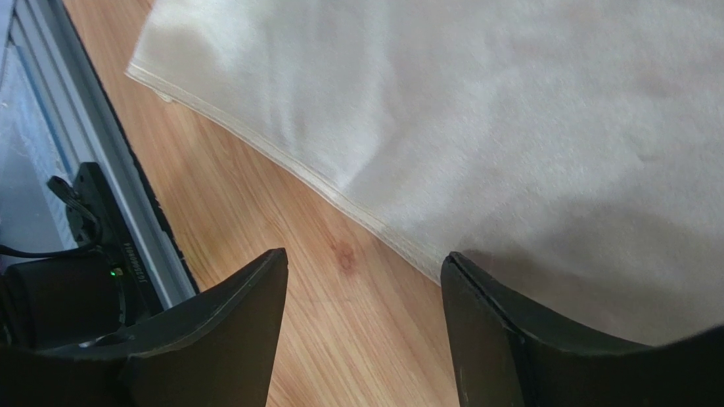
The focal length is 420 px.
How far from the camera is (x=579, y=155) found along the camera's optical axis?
0.125m

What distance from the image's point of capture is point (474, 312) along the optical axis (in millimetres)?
100

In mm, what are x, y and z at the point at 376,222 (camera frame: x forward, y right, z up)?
(173, 6, -8)

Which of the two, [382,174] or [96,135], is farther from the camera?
[96,135]

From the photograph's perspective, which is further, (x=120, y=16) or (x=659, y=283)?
(x=120, y=16)

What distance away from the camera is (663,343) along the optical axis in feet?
0.380

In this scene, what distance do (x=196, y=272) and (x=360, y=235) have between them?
136mm

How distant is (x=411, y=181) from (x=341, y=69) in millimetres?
57

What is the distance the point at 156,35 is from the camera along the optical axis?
252 mm

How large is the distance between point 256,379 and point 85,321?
0.231 meters

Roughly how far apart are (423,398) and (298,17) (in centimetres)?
17.0

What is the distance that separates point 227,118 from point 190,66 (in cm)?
4.4

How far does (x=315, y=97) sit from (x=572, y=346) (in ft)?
0.492

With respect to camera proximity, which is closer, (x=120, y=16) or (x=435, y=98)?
(x=435, y=98)

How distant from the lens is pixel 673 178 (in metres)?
0.111

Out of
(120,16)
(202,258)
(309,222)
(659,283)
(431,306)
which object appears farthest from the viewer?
(120,16)

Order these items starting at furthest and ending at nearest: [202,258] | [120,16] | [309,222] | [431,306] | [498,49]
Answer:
1. [120,16]
2. [202,258]
3. [309,222]
4. [431,306]
5. [498,49]

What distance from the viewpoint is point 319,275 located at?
0.197 m

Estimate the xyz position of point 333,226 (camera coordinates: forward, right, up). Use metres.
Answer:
(0.188, -0.013, -0.010)

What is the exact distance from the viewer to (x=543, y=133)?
0.428 ft

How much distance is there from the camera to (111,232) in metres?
0.307

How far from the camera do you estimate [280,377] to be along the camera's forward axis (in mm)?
224

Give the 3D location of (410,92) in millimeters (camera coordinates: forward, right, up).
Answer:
(157, 18, 41)
